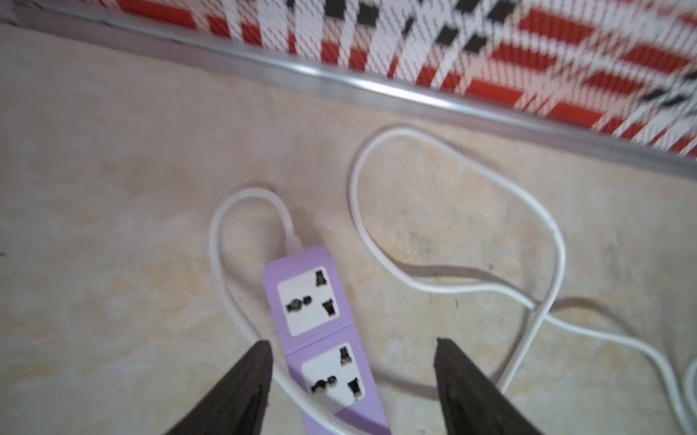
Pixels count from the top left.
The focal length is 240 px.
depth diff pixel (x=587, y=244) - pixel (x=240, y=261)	6.4cm.
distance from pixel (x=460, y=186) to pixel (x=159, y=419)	29.3cm.
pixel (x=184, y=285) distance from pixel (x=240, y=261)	4.1cm.
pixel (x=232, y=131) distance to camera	21.2cm.
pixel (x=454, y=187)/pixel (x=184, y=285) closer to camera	Pixel (x=184, y=285).
